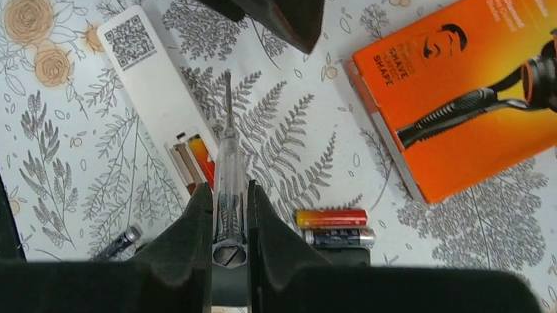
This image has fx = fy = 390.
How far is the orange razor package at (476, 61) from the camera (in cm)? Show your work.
Real span ≈ 9.6 cm
Endpoints: (449, 7), (524, 158)
Span in pixels = sqrt((524 - 449)^2 + (158 - 7)^2) = 169 px
Depth = focal length * real span / span in pixels = 390 * 9.6 / 169 = 22.2 cm
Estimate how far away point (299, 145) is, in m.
0.256
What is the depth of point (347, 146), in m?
0.252
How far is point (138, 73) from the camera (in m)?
0.250
